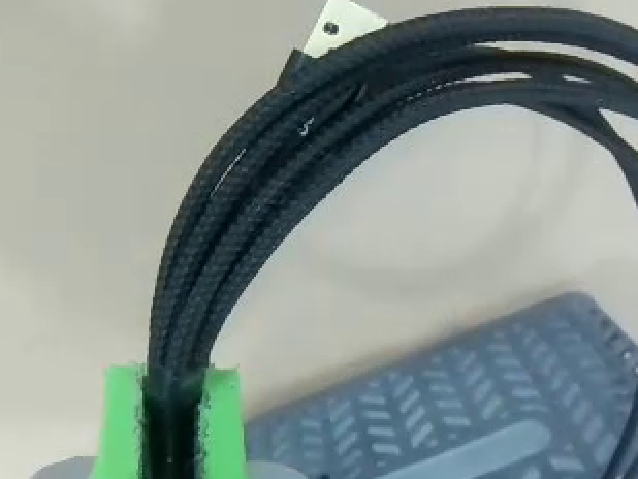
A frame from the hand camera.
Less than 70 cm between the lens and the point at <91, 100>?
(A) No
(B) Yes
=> B
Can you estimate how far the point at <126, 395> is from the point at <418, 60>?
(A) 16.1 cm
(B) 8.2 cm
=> B
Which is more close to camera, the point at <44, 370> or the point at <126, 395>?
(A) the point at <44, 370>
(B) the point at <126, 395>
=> B
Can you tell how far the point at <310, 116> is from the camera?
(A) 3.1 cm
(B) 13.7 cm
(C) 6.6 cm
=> B
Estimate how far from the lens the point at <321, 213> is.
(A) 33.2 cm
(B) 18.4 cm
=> A
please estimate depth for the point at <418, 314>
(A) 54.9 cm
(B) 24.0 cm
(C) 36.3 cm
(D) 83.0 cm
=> C
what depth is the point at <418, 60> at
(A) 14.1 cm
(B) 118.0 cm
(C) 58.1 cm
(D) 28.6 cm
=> A
